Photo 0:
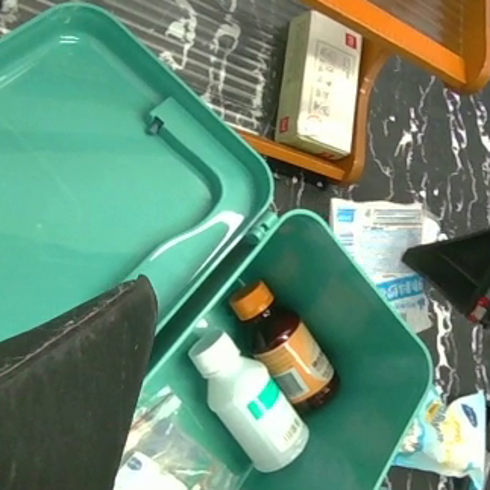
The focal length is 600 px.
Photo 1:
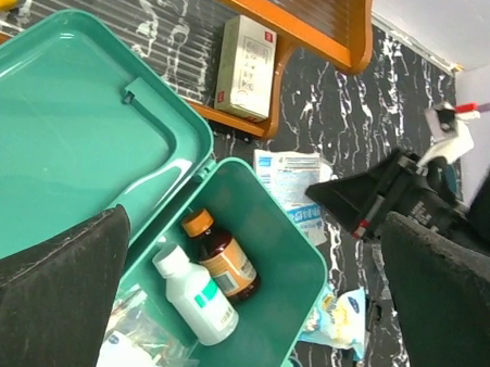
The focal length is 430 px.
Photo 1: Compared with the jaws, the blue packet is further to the right in the image.
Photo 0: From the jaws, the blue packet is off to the right as seen in the photo.
